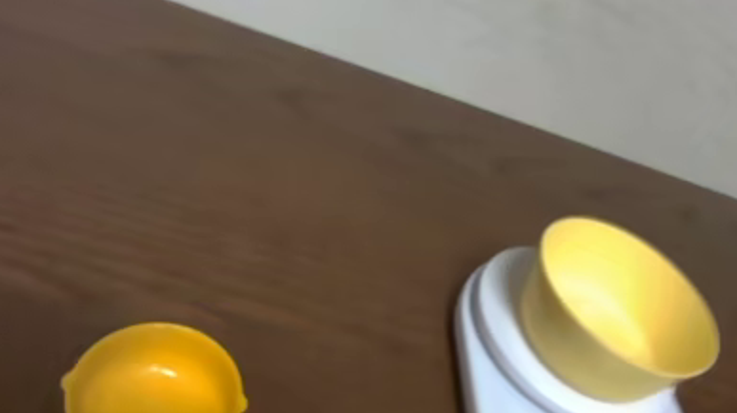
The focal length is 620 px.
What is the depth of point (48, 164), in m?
0.342
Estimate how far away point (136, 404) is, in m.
0.263
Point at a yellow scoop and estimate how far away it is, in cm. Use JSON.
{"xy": [153, 394], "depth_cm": 26.8}
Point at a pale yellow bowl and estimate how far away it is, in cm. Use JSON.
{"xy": [616, 314], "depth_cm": 40.2}
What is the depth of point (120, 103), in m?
0.403
